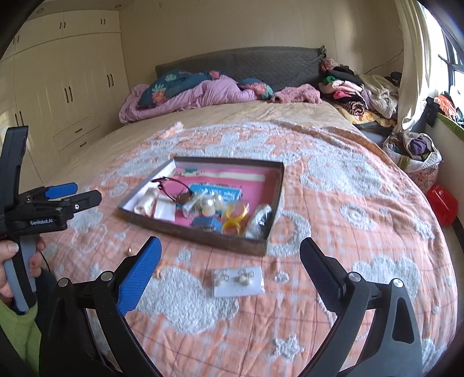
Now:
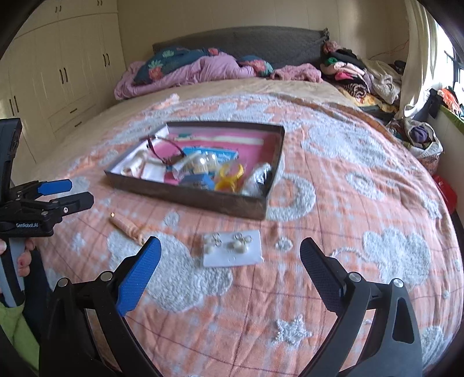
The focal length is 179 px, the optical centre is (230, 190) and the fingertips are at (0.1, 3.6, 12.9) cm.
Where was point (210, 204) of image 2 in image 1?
[218, 243]
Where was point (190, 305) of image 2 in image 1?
[204, 328]
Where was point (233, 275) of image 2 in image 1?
[239, 303]
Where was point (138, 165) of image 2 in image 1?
[150, 203]
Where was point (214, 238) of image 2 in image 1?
[222, 273]
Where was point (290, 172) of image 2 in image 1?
[289, 210]
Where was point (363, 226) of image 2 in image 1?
[353, 257]
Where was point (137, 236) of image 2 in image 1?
[155, 270]
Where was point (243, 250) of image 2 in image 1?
[247, 283]
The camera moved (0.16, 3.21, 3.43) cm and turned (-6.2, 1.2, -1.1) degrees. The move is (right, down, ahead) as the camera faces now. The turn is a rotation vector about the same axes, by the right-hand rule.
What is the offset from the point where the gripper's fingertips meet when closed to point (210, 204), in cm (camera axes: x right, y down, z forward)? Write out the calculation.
In image 1: (218, 243)
Lens distortion: too large to triangulate
Depth ≈ 22.5 cm
Right of the camera = (x − centre x) × depth ÷ focal length = (210 − 230) × 22.5 ÷ 179 = -2.5 cm
Down from the camera = (y − centre y) × depth ÷ focal length = (204 − 190) × 22.5 ÷ 179 = 1.8 cm
From the fingertips = (right, down, depth) − fingertips = (-2.5, 1.8, 22.5) − (0.1, 3.6, 12.9) = (-2.6, -1.8, 9.6) cm
Between the fingers? no
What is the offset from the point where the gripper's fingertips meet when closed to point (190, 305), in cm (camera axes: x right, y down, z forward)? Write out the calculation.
In image 1: (204, 328)
Lens distortion: too large to triangulate
Depth ≈ 15.0 cm
Right of the camera ≈ -4.0 cm
Down from the camera ≈ 11.7 cm
From the fingertips = (right, down, depth) − fingertips = (-4.0, 11.7, 15.0) − (0.1, 3.6, 12.9) = (-4.1, 8.1, 2.1) cm
Between the fingers? no
